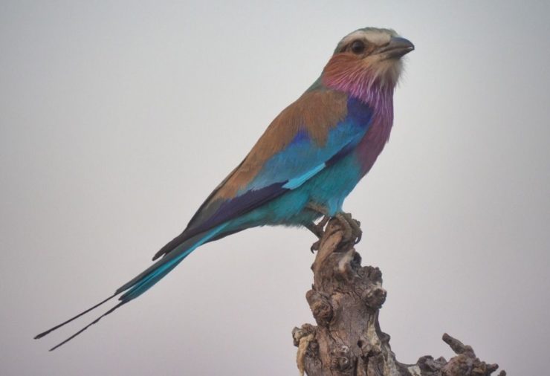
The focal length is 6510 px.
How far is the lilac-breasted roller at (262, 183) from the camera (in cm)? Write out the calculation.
Endpoints: (50, 350), (384, 28)
Actual size ≈ 32.1 cm
Size in pixels = √((384 − 50)² + (350 − 28)²) = 464 px
Distance = focal length × actual size / size in pixels = 6510 × 32.1 / 464 = 450.4 cm
